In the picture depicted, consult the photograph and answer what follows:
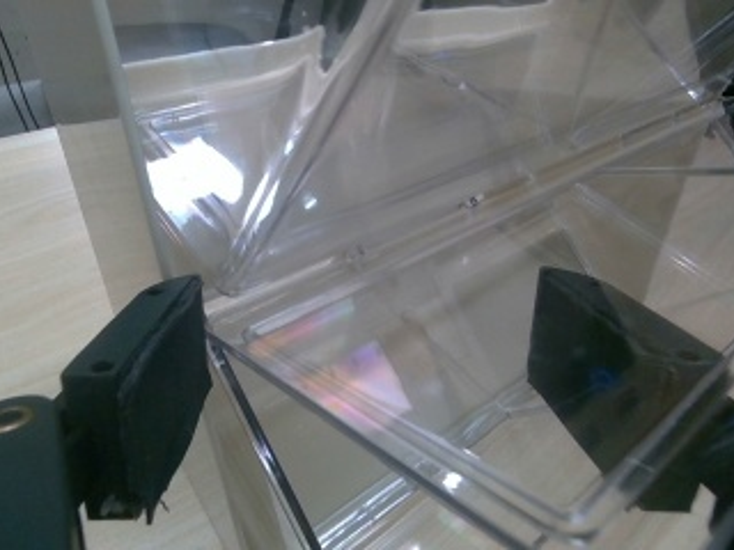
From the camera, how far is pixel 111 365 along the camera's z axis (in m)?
0.066

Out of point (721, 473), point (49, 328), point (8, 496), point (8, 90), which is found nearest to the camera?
point (8, 496)

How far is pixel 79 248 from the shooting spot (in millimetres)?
280

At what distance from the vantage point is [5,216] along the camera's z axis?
29.1 cm

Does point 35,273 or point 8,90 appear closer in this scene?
point 35,273

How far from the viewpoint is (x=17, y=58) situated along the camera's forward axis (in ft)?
4.053

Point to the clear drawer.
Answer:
[409, 333]

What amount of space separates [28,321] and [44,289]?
0.074 feet

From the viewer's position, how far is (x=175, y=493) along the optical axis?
19.3 cm

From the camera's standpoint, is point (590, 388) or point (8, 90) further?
point (8, 90)

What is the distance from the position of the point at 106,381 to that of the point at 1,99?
1.618 m

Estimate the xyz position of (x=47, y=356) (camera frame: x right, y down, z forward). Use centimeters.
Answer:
(-15.5, 4.0, 22.7)

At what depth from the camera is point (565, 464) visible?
0.231 metres

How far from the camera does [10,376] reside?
0.709 ft

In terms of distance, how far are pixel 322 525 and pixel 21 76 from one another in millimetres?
1550

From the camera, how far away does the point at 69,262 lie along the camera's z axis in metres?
0.271

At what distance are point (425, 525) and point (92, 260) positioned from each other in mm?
225

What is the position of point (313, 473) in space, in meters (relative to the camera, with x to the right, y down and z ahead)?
(-0.023, 0.083, 0.208)
